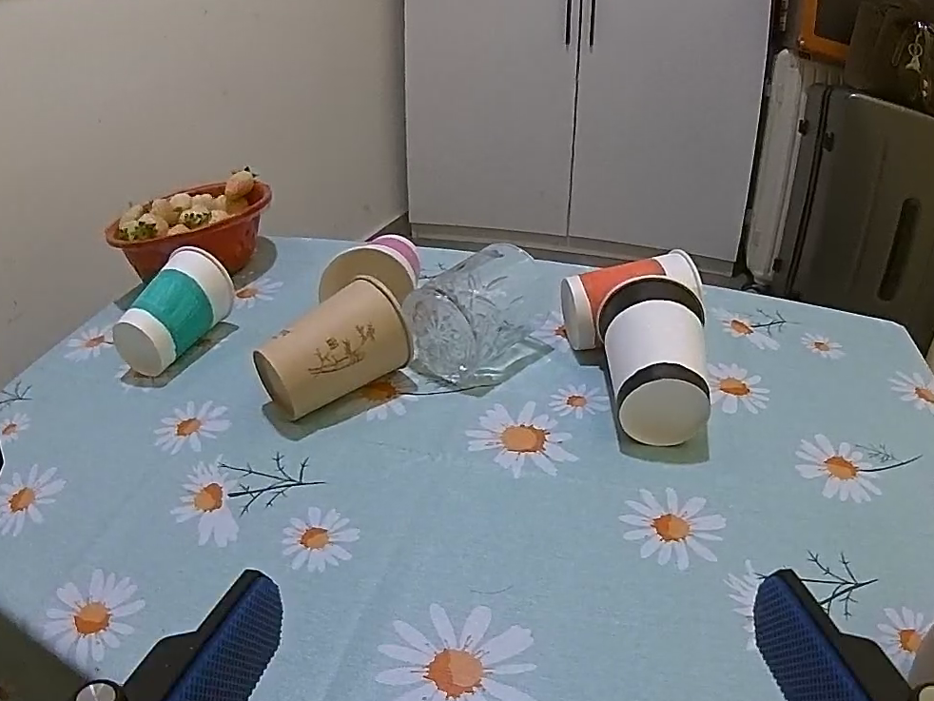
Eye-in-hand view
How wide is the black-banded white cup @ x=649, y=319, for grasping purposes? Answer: About 2.3 inches.
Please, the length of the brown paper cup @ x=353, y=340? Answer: About 3.8 inches.
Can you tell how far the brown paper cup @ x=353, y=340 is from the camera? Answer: About 13.6 inches.
